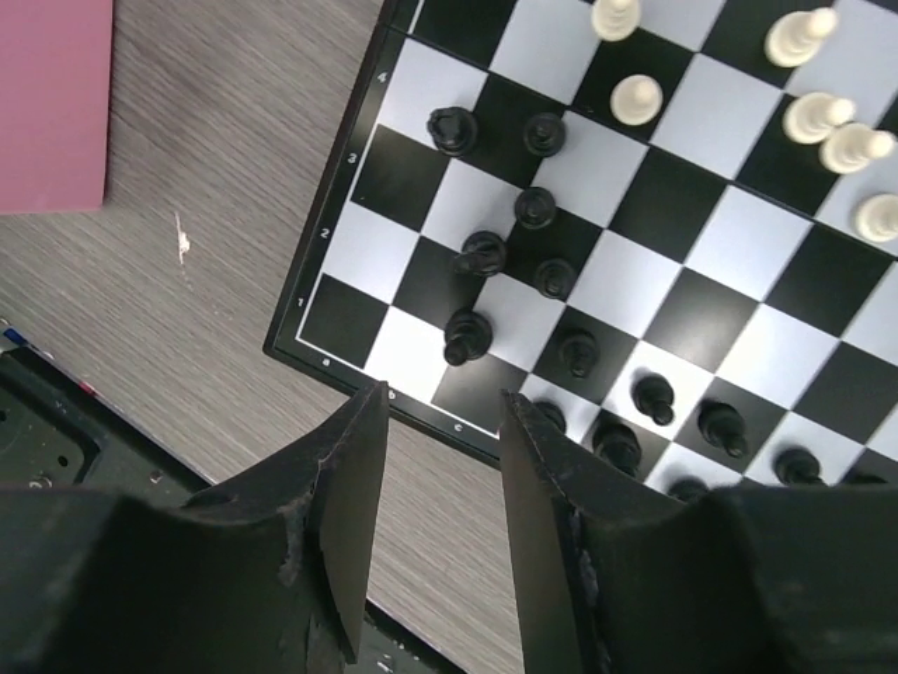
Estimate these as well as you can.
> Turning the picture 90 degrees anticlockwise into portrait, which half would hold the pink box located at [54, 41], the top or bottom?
Bottom
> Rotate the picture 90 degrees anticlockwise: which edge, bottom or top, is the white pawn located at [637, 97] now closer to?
Top
